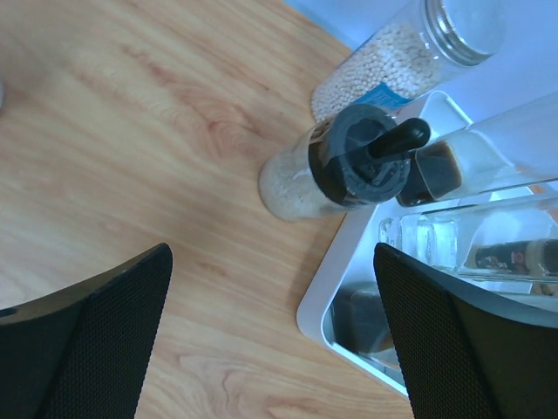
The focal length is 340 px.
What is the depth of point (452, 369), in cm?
8.5
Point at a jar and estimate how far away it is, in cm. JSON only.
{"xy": [434, 39], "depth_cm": 19.7}
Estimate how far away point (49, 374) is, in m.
0.07
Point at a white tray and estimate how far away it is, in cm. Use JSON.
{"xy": [347, 261], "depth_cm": 26.6}
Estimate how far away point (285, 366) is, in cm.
27.6
